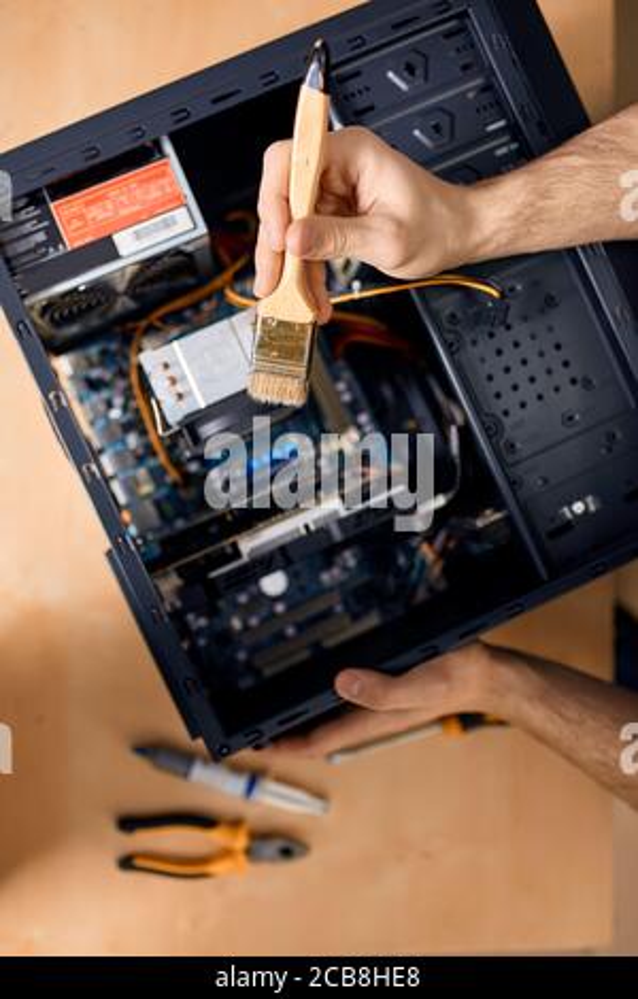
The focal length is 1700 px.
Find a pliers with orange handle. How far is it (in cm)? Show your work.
Pixel: (215, 832)
Opposite edges: (118, 827), (307, 851)
Size in the image = √((307 − 118)² + (851 − 827)²) = 191 px
True size ≈ 15.3 cm
Distance = focal length × true size ÷ size in the image = 1700 × 15.3 ÷ 191 = 136.2 cm
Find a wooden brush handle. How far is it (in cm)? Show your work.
Pixel: (300, 202)
Opposite edges: (288, 319), (315, 90)
Size in the image = √((315 − 288)² + (319 − 90)²) = 231 px
True size ≈ 14.2 cm
Distance = focal length × true size ÷ size in the image = 1700 × 14.2 ÷ 231 = 104.5 cm
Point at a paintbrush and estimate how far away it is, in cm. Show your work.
Pixel: (292, 288)
Opposite edges: (275, 402), (322, 41)
Size in the image = √((322 − 275)² + (402 − 41)²) = 364 px
True size ≈ 23.5 cm
Distance = focal length × true size ÷ size in the image = 1700 × 23.5 ÷ 364 = 109.8 cm
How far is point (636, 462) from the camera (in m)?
1.177
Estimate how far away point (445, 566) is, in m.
1.292
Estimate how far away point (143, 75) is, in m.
1.309
